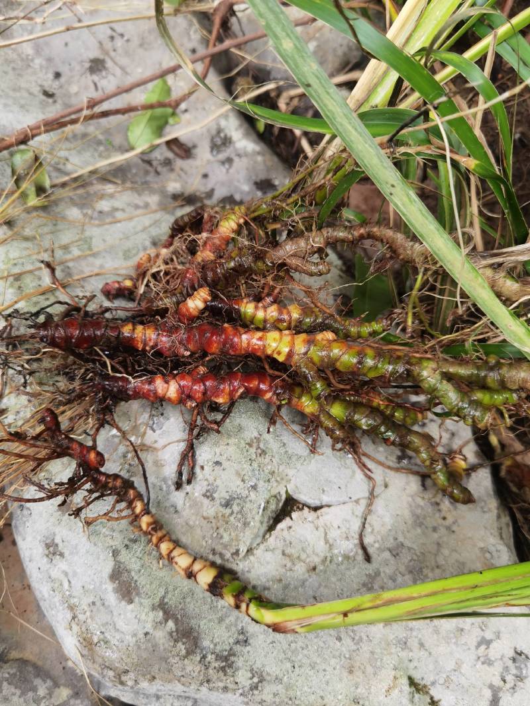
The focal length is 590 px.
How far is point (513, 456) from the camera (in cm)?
29.2
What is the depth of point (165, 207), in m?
0.34
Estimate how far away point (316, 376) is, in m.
0.27
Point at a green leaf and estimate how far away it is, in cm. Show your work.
Position in the image: (150, 118)
Opposite edges: (135, 149), (167, 81)
Span in the image = √((167 - 135)² + (149 - 81)²) = 75 px
Actual span ≈ 4.3 cm
Depth = focal length × actual span / span in the image = 590 × 4.3 / 75 = 33.8 cm
